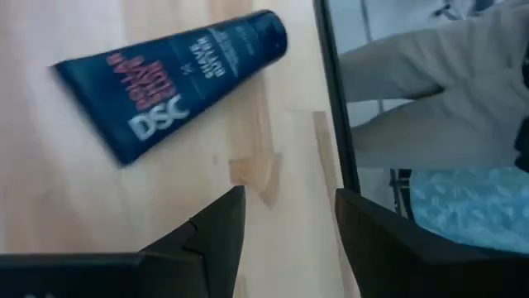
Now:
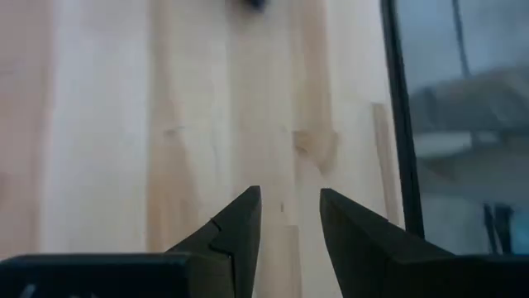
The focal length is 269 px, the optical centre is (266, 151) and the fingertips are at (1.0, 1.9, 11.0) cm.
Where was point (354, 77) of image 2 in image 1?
[291, 83]
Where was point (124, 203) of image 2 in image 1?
out of view
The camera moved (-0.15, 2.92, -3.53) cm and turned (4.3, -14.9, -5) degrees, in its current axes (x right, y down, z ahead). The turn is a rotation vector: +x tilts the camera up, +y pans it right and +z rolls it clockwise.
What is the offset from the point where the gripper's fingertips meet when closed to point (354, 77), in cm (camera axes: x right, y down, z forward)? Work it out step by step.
Match in image 1: (291, 83)
Lens distortion: small
Without the rotation = (291, 83) rotated by (-4.3, 14.9, 5) degrees = (369, 106)
Parallax in y = 106 - 77 = 29 px
Pixels from centre = 106 - 151 = -45 px
Depth = (focal length * move down - pixels from centre * move ahead) / parallax = (269 * 2.92 - (-45) * (-3.53)) / 29 = (785.48 - 158.85) / 29 = 626.63 / 29 = 21.6 cm
Right of the camera = (x - centre x) * depth / focal length = (354 - 266) * 21.6 / 269 = 7.1 cm
Down from the camera = (y - centre y) * depth / focal length = (77 - 151) * 21.6 / 269 = -5.9 cm
Offset = (right, down, depth) - fingertips = (7.1, -5.9, 21.6) - (1.0, 1.9, 11.0) = (6.1, -7.8, 10.6) cm
Is that point where the fingertips would close? no
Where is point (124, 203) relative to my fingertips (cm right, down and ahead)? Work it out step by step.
Match in image 1: out of view, so can't triangulate
Depth ~ 13.4 cm
Right of the camera = (x - centre x) * depth / focal length = (124 - 266) * 13.4 / 269 = -7.1 cm
Down from the camera = (y - centre y) * depth / focal length = (203 - 151) * 13.4 / 269 = 2.6 cm
Offset = (right, down, depth) - fingertips = (-7.1, 2.6, 13.4) - (1.0, 1.9, 11.0) = (-8.1, 0.7, 2.4) cm
Is that point where the fingertips would close? no
